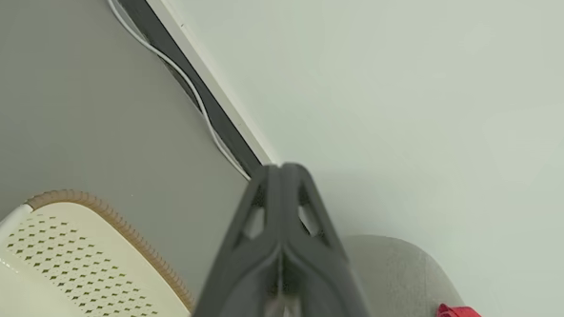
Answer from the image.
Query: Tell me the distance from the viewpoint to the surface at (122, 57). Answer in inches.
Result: Maybe 24.6 inches.
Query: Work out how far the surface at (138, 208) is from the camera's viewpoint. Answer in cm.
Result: 59.4 centimetres from the camera.
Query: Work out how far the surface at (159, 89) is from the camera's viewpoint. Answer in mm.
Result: Roughly 679 millimetres from the viewpoint.
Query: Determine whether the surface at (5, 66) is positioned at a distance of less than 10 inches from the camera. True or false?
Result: false
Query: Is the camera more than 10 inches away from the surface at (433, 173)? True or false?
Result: true
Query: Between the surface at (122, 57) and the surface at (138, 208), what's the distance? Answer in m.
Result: Around 0.208 metres, point to point.
